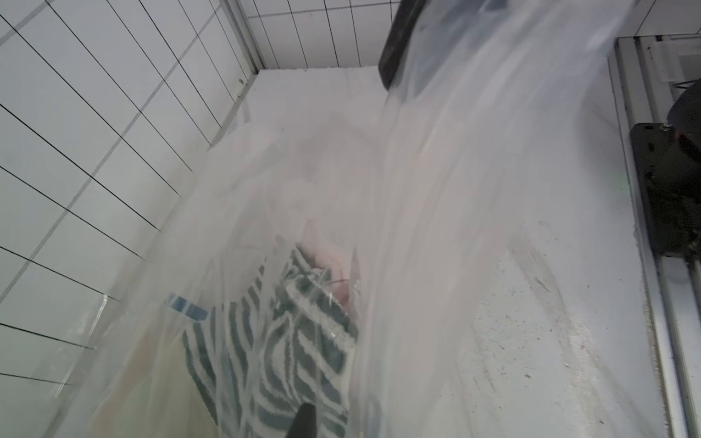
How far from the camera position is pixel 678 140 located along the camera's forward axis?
0.390 m

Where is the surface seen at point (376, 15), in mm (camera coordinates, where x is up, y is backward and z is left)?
(375, -638, -50)

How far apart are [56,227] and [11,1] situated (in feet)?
0.850

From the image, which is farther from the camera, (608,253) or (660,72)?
(660,72)

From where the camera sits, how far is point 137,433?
0.356 metres

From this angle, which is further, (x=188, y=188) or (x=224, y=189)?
(x=188, y=188)

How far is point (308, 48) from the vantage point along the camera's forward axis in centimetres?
72.5

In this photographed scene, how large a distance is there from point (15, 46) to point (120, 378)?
0.415 m

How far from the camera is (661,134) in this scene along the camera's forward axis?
46.1 cm

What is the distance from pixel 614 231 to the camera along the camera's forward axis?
0.409 metres

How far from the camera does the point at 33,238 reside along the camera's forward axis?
1.265 feet

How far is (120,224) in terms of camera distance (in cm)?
49.3

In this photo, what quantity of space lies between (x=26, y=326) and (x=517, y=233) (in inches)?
26.62

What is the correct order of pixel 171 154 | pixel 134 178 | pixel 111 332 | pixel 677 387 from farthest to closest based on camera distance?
1. pixel 171 154
2. pixel 134 178
3. pixel 111 332
4. pixel 677 387

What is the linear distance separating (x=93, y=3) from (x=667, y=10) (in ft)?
2.863

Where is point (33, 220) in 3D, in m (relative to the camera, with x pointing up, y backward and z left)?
(-0.002, -0.384, 0.426)

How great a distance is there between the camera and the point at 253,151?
590 millimetres

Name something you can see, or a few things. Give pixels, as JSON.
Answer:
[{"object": "folded towel", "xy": [280, 343]}]
